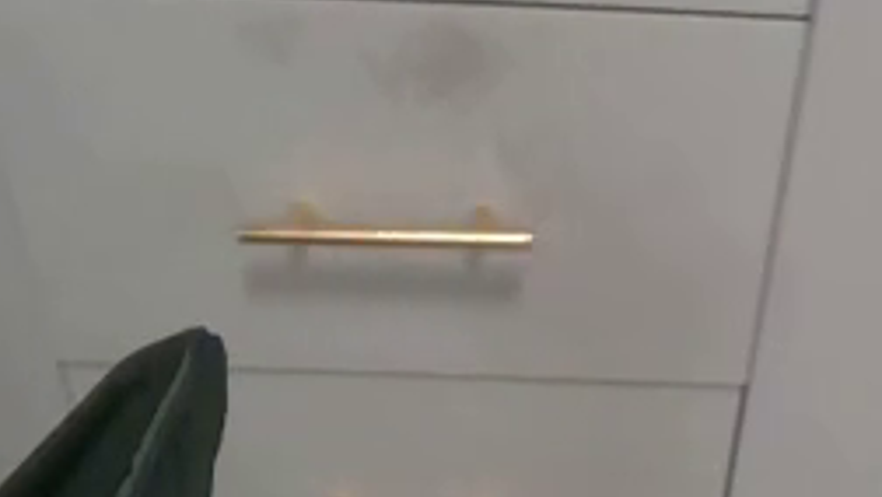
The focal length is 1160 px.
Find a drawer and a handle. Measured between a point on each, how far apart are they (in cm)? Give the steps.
Drawer: at (194, 113), depth ≈ 58.0 cm
Handle: at (302, 229), depth ≈ 62.5 cm
Gap across the image ≈ 6.8 cm
Depth gap = 62.5 - 58.0 = 4.5 cm
Straight-line distance = √(gap across the image² + depth gap²) = √(6.8² + 4.5²) = 8.2 cm
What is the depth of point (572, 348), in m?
0.682
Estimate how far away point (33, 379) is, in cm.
69.4
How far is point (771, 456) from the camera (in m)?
0.743
